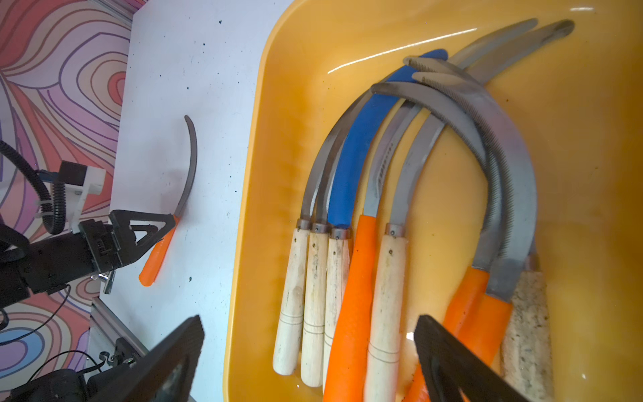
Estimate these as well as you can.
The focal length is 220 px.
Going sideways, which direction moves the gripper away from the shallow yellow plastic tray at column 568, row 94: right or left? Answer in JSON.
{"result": "left"}
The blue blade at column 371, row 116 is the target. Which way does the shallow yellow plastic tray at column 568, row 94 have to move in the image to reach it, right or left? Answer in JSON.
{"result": "left"}
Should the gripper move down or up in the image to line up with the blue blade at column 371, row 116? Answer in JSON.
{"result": "up"}
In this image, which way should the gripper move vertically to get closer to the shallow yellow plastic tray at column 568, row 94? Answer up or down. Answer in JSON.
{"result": "up"}
